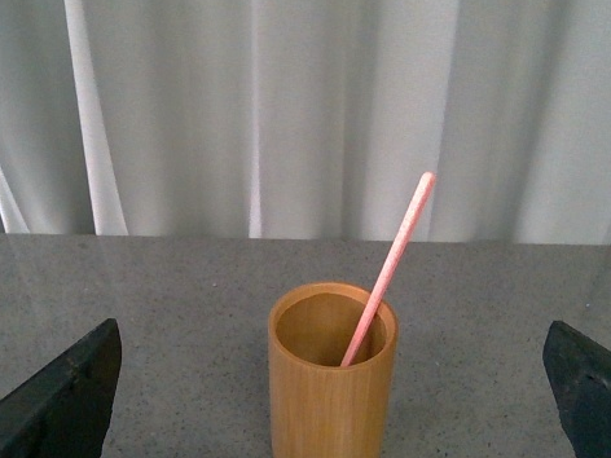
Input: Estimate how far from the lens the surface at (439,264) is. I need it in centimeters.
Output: Around 61.6 cm
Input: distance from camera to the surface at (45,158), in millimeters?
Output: Around 610 mm
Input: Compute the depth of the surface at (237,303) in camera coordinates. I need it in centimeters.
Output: Around 54.8 cm
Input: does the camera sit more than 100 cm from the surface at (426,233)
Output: No
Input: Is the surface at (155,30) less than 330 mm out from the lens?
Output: No
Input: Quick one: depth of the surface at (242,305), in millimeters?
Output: Around 544 mm
